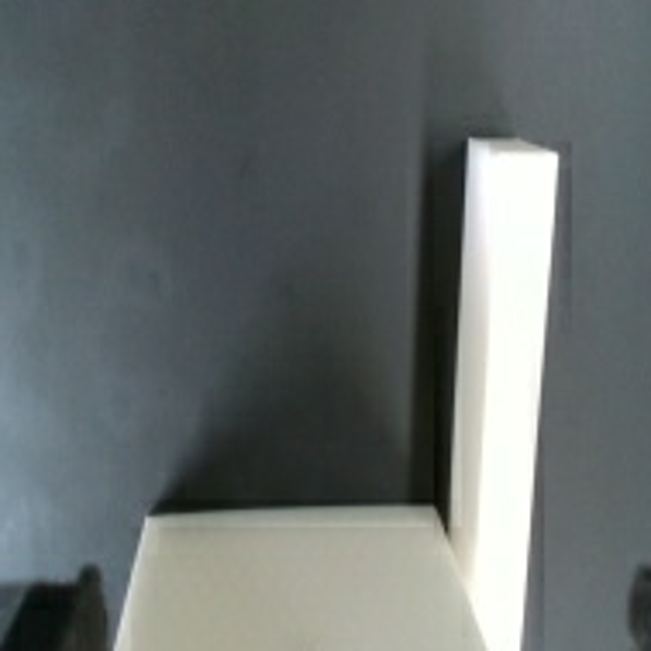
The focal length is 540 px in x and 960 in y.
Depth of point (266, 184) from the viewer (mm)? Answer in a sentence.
Point (266, 184) is at a depth of 204 millimeters.
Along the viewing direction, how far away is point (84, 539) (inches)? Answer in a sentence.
The range from the camera to point (84, 539) is 8.5 inches.
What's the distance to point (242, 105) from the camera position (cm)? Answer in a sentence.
The camera is separated from point (242, 105) by 19.9 centimeters.
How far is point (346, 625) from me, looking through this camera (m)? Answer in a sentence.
From the viewpoint of this photo, point (346, 625) is 0.181 meters away.
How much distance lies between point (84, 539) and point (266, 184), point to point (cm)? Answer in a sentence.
Point (84, 539) and point (266, 184) sit about 10.7 centimeters from each other.
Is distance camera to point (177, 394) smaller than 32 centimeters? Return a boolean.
True
